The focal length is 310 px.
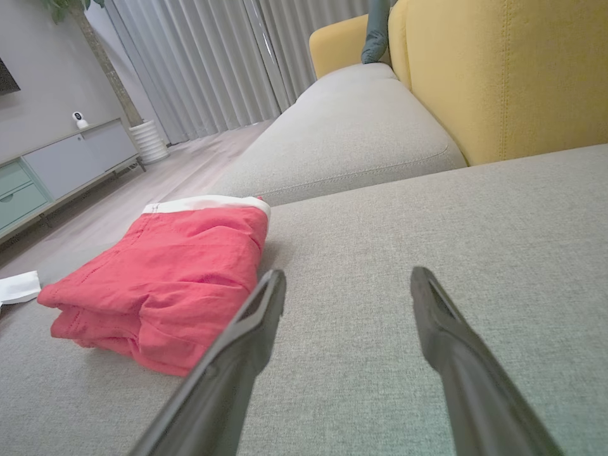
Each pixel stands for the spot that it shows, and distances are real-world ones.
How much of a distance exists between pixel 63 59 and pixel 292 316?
368.7 centimetres

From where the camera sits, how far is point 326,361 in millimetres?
183

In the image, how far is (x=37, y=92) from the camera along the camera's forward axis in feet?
8.683

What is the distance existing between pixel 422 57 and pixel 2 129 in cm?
279.8

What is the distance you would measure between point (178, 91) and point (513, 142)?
159.42 inches

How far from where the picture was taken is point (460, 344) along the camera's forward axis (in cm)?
6.9

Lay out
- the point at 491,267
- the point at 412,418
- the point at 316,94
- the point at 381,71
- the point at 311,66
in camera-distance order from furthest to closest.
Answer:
the point at 311,66 → the point at 381,71 → the point at 316,94 → the point at 491,267 → the point at 412,418

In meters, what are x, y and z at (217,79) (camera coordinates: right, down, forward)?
(-0.941, -1.637, 3.719)

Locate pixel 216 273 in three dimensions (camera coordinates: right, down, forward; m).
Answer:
(-0.064, 0.035, 0.239)

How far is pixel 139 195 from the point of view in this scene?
2433 mm

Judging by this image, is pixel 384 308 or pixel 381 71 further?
pixel 381 71

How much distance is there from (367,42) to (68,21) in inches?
106.16

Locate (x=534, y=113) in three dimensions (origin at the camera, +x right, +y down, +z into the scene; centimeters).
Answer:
(33.8, -17.0, 42.9)

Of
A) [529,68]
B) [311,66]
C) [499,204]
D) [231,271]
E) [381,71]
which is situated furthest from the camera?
[311,66]

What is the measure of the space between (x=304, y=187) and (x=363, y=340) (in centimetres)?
45.1

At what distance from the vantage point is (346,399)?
0.159 meters

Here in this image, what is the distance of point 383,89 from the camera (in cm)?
113.7

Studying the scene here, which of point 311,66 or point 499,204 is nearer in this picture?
point 499,204

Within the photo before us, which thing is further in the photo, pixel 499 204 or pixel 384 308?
pixel 499 204

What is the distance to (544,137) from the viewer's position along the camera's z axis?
436mm

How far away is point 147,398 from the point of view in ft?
0.678

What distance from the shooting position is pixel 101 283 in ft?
0.802

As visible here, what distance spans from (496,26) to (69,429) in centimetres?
62.4
